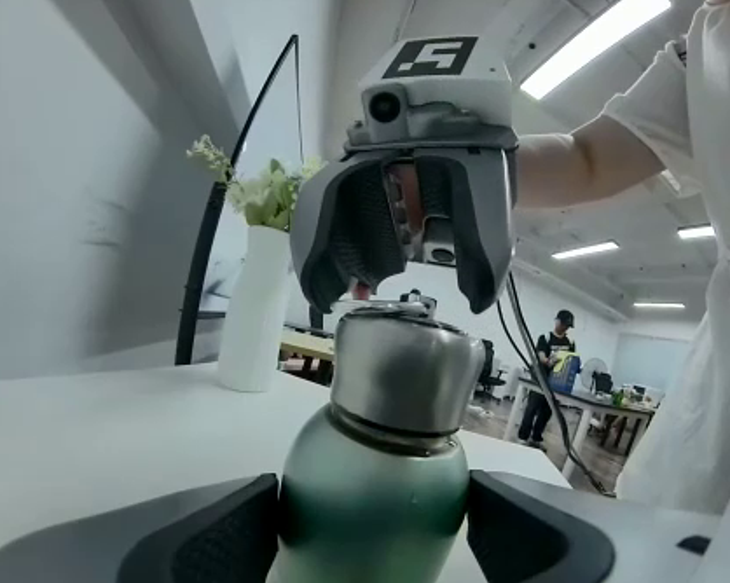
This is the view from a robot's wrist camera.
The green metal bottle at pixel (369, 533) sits 5 centimeters from the camera.
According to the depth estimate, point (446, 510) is 6 centimeters from the camera.
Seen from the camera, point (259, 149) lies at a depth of 78 centimeters.
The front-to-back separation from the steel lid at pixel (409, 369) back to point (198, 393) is 23 centimeters.
